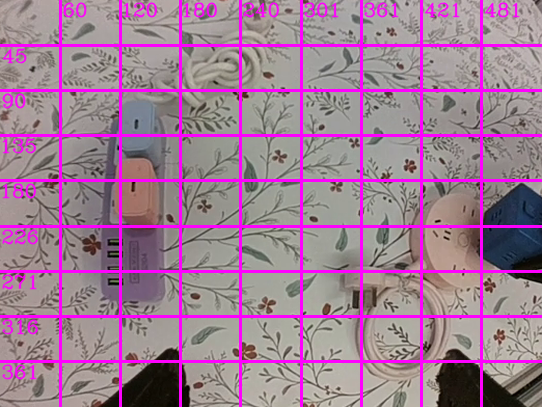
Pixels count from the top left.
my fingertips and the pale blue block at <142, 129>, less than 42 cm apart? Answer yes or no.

Yes.

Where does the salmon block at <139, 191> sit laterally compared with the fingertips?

Left 12.0 cm.

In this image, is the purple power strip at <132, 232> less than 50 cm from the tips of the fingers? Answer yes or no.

Yes.

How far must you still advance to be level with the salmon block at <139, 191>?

14.2 cm.

